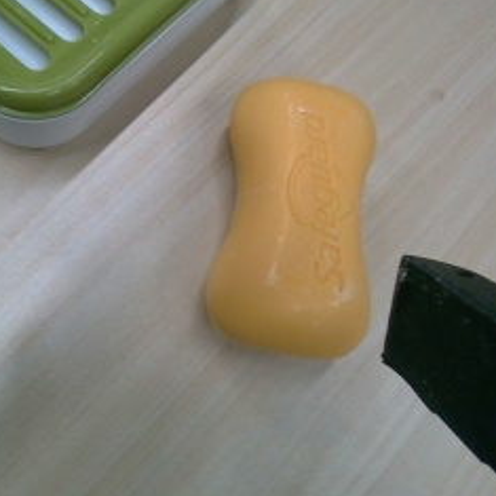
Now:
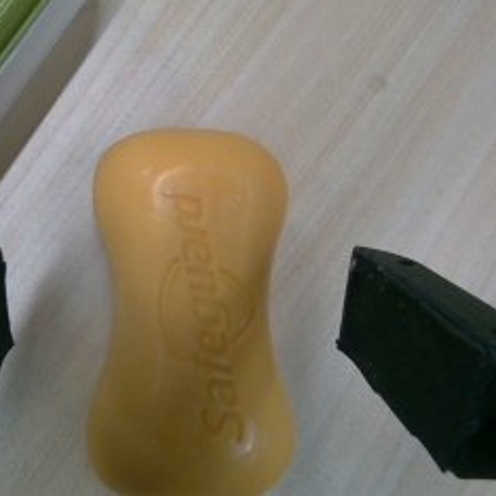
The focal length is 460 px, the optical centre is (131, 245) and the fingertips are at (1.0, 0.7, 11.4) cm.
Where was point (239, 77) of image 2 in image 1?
[335, 70]
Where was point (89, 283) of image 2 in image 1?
[208, 193]
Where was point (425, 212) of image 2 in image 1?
[469, 193]
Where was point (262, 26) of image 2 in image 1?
[354, 39]
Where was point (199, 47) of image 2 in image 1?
[307, 44]
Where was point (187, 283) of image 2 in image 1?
[310, 173]
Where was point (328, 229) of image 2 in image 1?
[393, 190]
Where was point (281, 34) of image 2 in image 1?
[368, 48]
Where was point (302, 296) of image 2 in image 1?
[372, 234]
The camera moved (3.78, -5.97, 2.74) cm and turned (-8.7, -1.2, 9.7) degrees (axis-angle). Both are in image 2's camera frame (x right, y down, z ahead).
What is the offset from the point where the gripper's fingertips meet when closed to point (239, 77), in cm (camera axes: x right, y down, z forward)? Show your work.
Same point in image 1: (335, 70)
Lens distortion: small
Corrected for the turn = (335, 70) rotated by (8.7, 1.2, -9.7) degrees = (322, -54)
Disparity in y = -54 - 77 = -131 px
Pixels from centre = -54 - 245 = -299 px
Depth = (focal length * move down - pixels from centre * move ahead) / disparity = (460 * (-5.97) - (-299) * 2.74) / (-131) = (-2746.2 - (-819.26)) / (-131) = -1926.94 / (-131) = 14.7 cm
Right of the camera = (x - centre x) * depth / focal length = (239 - 131) * 14.7 / 460 = 3.5 cm
Down from the camera = (y - centre y) * depth / focal length = (77 - 245) * 14.7 / 460 = -5.4 cm
From the fingertips = (right, down, depth) - fingertips = (3.5, -5.4, 14.7) - (1.0, 0.7, 11.4) = (2.5, -6.1, 3.3) cm
If I closed now, would that point be between the fingertips? no
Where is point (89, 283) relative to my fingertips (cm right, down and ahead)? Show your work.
Same point in image 1: (208, 193)
Lens distortion: small
Corrected for the turn = (208, 193) rotated by (8.7, 1.2, -9.7) degrees = (204, 107)
Disparity in y = 107 - 283 = -176 px
Pixels from centre = 107 - 245 = -138 px
Depth = (focal length * move down - pixels from centre * move ahead) / disparity = (460 * (-5.97) - (-138) * 2.74) / (-176) = (-2746.2 - (-378.12)) / (-176) = -2368.08 / (-176) = 13.5 cm
Right of the camera = (x - centre x) * depth / focal length = (89 - 131) * 13.5 / 460 = -1.2 cm
Down from the camera = (y - centre y) * depth / focal length = (283 - 245) * 13.5 / 460 = 1.1 cm
From the fingertips = (right, down, depth) - fingertips = (-1.2, 1.1, 13.5) - (1.0, 0.7, 11.4) = (-2.2, 0.4, 2.1) cm
If I closed now, would that point be between the fingertips? no
